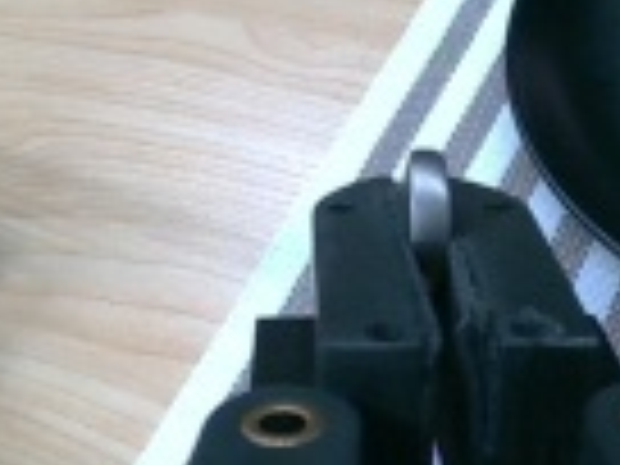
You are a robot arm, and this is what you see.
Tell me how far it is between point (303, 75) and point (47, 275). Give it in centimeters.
Around 11.2 centimeters.
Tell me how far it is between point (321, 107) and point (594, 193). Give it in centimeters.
Around 11.3 centimeters.
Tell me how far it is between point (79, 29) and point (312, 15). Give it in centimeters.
Around 10.5 centimeters.
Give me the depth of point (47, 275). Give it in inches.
Close to 13.2 inches.
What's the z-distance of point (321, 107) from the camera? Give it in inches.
Estimated at 13.4 inches.
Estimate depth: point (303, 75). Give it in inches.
Depth: 13.9 inches.
